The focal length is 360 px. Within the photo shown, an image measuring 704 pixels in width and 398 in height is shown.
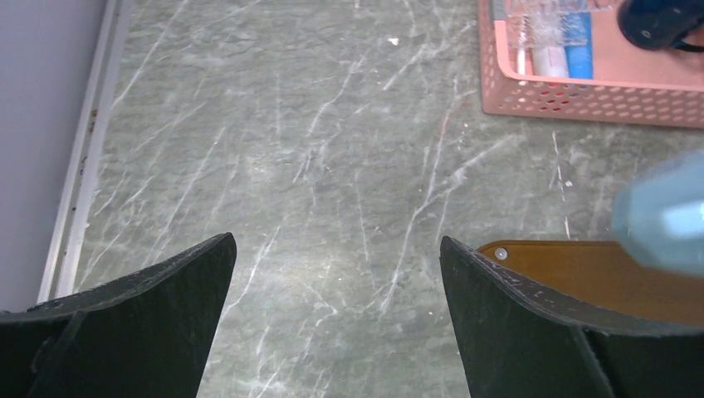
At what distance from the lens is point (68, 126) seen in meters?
0.41

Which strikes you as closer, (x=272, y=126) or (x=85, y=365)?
(x=85, y=365)

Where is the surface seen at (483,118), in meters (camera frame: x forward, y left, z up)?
(0.408, -0.151, 0.095)

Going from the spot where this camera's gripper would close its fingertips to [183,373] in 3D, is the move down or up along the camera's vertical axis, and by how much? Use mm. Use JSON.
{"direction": "down", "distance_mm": 33}

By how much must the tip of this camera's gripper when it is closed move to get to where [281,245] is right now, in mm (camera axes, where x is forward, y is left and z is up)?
(217, 65, -27)

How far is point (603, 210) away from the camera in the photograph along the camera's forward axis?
38.2 centimetres

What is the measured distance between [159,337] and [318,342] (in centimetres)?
27.0

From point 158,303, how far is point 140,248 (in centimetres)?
31.8

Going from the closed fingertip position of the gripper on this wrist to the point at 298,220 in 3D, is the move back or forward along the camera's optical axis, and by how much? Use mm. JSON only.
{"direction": "forward", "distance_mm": 224}

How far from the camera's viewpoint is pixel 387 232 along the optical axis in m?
0.37

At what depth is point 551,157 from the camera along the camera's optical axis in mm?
397

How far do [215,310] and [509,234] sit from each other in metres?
0.33

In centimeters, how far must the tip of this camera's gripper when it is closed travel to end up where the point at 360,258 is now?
21.9

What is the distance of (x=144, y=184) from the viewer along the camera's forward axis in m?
0.38

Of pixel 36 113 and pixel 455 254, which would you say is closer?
pixel 455 254

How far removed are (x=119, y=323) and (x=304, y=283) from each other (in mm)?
286

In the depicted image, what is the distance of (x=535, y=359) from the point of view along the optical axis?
0.07 m

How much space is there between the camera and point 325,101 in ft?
1.34

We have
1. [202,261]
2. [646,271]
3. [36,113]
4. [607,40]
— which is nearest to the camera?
[202,261]

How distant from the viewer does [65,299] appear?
0.08 metres

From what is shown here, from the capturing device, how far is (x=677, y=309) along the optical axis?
330mm

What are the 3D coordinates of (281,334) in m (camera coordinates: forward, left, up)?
(0.344, 0.067, -0.128)

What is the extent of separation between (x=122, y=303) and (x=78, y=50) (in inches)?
19.77

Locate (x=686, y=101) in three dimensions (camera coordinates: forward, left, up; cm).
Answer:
(35.2, -33.3, 9.9)

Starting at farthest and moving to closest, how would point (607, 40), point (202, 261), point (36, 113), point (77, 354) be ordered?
1. point (607, 40)
2. point (36, 113)
3. point (202, 261)
4. point (77, 354)

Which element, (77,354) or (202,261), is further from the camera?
(202,261)

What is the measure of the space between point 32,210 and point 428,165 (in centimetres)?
42.7
